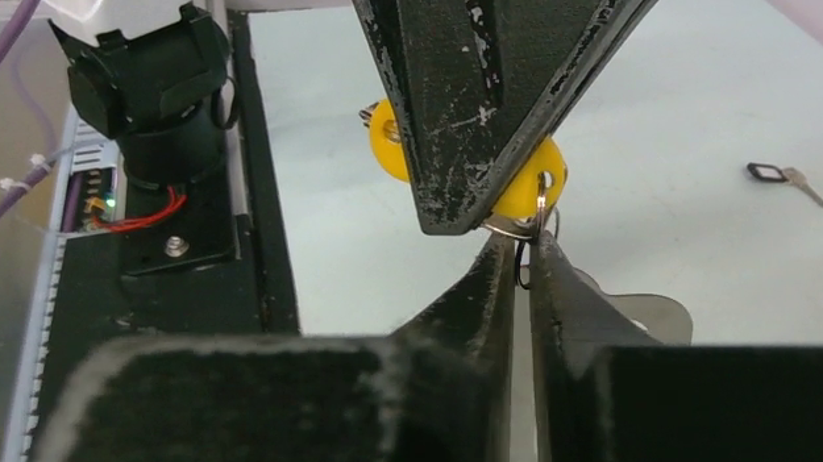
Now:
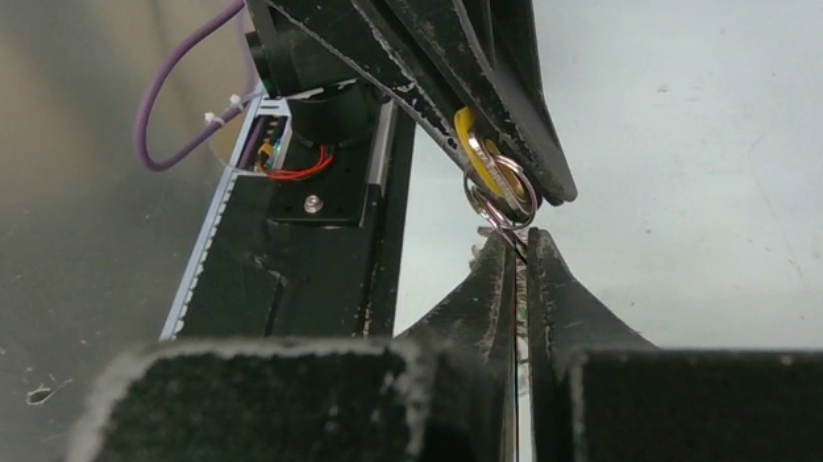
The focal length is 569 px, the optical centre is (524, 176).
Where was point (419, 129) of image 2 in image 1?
[277, 149]
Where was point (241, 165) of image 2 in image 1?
[67, 228]
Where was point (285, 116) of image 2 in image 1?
[110, 167]
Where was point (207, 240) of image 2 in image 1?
[43, 318]
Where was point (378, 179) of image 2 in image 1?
[245, 209]
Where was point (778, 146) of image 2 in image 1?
[615, 109]
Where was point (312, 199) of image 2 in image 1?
[175, 241]
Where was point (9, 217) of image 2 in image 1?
out of view
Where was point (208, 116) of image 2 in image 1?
[5, 183]
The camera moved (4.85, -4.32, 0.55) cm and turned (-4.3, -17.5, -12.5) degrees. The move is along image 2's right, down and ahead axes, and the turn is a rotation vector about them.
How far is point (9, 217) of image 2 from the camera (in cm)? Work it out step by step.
In image 1: out of view, so can't triangulate
Estimated depth ~ 43.2 cm
